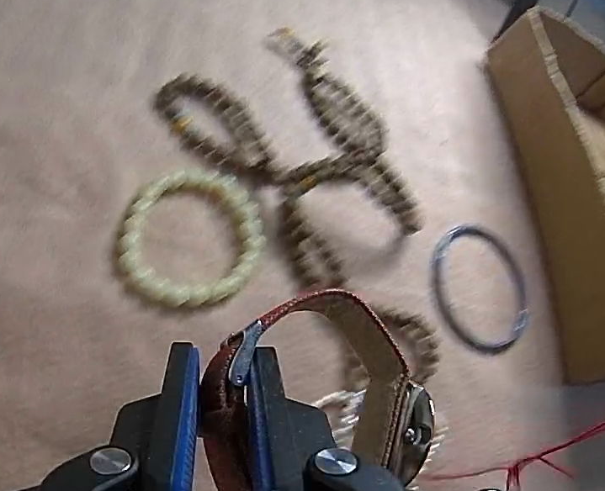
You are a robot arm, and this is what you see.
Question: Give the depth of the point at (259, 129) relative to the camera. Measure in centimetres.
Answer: 24.8 cm

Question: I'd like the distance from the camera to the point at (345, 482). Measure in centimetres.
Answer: 7.7 cm

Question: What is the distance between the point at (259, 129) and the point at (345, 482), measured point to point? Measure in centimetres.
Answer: 19.7 cm

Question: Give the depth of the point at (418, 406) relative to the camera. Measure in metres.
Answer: 0.132 m

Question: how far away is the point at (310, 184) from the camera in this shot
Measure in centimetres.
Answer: 24.2 cm

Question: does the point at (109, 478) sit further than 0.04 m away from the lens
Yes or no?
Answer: Yes

